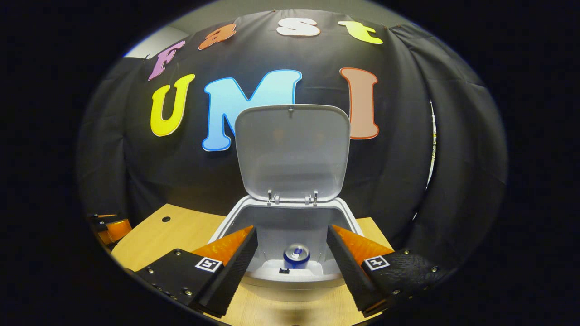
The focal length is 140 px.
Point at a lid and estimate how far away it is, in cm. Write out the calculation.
Pixel: (292, 136)
Edge pixels: (237, 153), (348, 153)
Apparent size = 348 − 237 = 111 px
Actual size ≈ 17.9 cm
Distance = focal length × actual size / apparent size = 140 × 17.9 / 111 = 22.6 cm
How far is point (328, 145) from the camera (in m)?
0.216
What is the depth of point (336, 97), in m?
0.395
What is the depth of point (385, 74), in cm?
35.9
